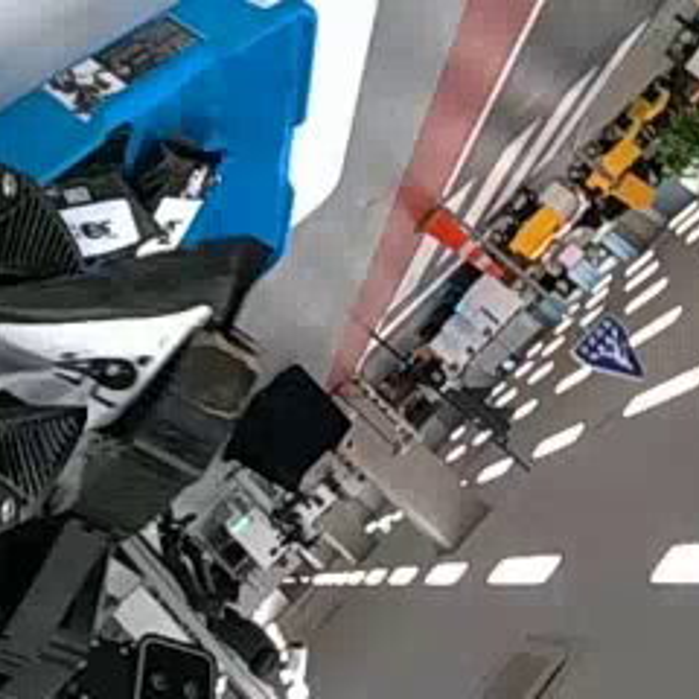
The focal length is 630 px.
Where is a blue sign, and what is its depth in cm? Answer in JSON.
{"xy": [607, 348], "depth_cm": 424.6}
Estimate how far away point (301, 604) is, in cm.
837.5
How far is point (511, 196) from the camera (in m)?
6.994
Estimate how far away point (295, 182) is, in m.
0.729
